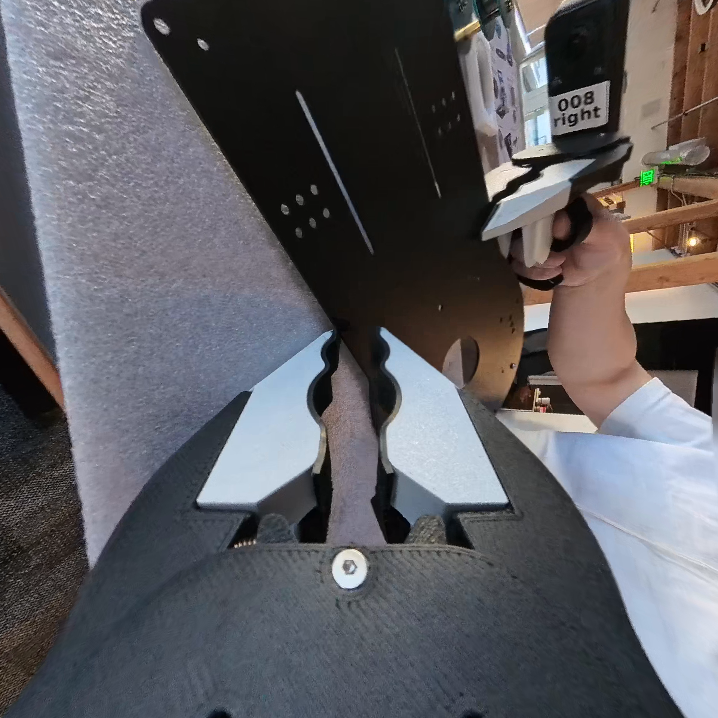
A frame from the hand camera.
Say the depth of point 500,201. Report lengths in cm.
19.0cm
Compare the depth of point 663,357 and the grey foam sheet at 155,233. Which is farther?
point 663,357
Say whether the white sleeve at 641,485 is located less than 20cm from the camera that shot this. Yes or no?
no
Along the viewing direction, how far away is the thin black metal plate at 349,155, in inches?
5.0in
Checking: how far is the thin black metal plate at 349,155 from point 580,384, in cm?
43.3cm
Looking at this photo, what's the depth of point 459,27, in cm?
20.4cm
